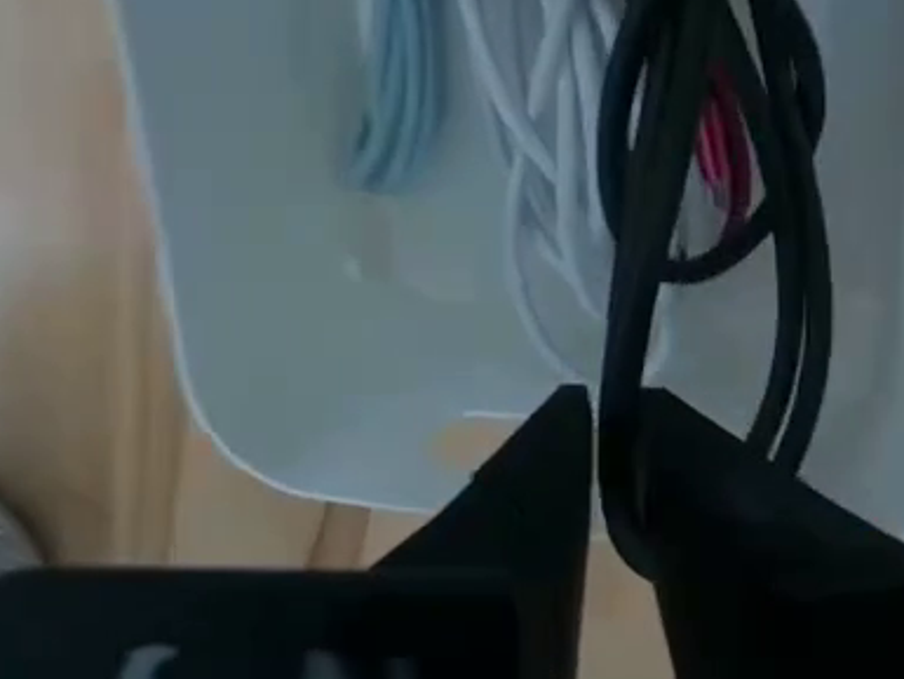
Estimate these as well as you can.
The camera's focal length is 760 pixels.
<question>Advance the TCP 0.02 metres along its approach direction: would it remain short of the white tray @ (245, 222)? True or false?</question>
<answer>true</answer>
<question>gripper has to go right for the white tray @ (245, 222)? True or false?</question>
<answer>false</answer>
